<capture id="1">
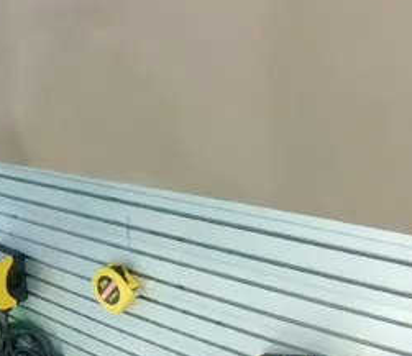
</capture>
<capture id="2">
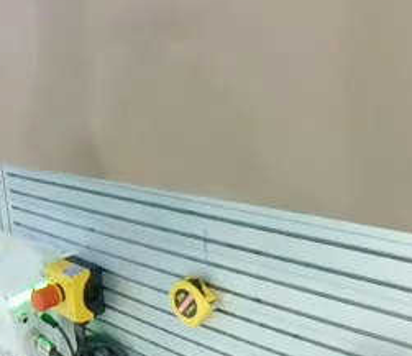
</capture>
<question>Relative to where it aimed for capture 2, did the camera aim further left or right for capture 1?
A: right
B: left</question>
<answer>A</answer>
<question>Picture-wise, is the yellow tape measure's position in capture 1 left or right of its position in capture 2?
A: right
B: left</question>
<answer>B</answer>
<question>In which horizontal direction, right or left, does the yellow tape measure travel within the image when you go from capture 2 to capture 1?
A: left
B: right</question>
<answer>A</answer>
